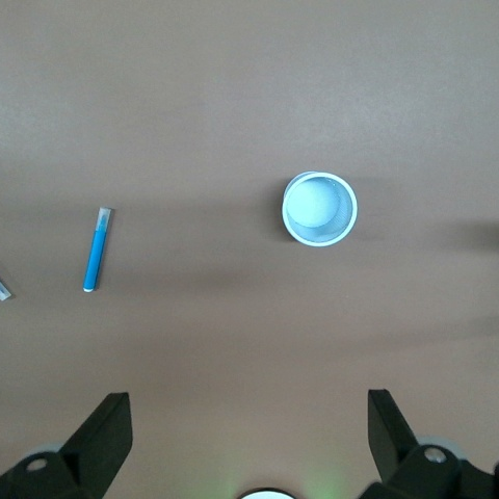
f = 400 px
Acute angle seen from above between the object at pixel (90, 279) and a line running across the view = 75°
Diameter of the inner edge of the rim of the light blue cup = 3.2 in
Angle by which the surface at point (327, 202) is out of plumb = 84°
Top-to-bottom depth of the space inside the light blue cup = 3.4 in
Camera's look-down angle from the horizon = 76°
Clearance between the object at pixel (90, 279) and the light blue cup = 9.7 in
